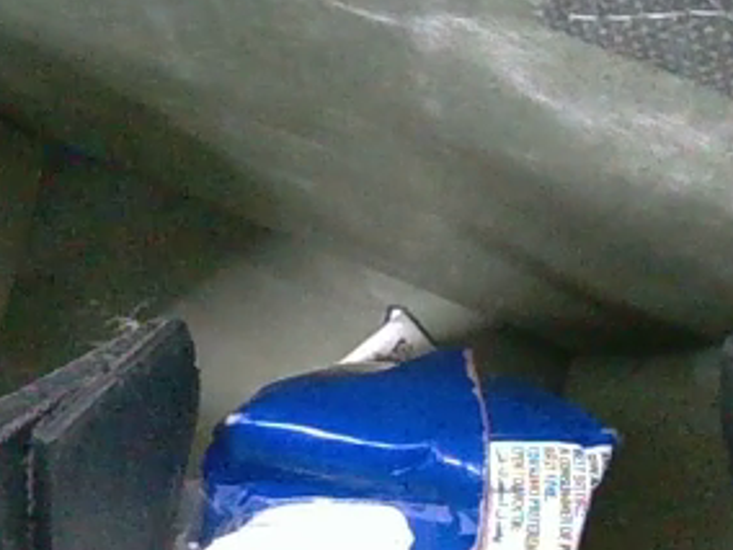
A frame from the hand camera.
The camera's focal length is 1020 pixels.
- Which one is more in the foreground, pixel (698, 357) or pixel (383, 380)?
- pixel (383, 380)
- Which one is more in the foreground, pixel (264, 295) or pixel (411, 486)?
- pixel (411, 486)
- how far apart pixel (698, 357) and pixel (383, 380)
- 11.2 cm
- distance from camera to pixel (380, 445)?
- 15.0 cm
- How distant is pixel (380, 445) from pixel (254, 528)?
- 2.1 cm
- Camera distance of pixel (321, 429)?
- 15.4 cm
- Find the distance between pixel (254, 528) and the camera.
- 14.5 cm
